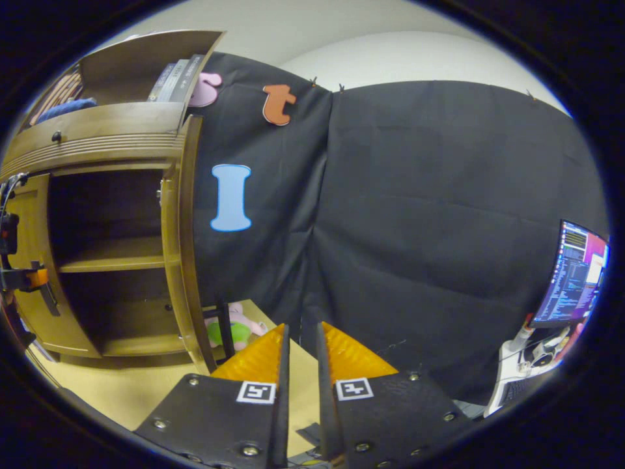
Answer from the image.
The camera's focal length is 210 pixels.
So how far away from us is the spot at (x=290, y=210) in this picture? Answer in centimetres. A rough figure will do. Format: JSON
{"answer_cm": 102}
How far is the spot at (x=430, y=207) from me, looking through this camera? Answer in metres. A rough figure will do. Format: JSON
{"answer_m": 0.65}
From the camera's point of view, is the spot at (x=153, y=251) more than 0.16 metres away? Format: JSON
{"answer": true}
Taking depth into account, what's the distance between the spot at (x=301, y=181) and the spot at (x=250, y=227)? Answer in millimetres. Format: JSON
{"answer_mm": 364}
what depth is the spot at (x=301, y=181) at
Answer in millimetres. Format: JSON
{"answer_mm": 1012}
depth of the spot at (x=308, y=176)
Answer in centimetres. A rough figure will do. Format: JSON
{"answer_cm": 103}
